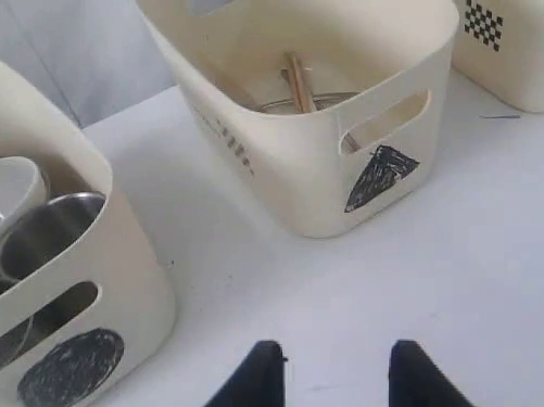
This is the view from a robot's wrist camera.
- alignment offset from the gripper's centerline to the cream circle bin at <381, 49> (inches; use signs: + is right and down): [1.8, -2.4]
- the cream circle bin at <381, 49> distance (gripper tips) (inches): 16.4
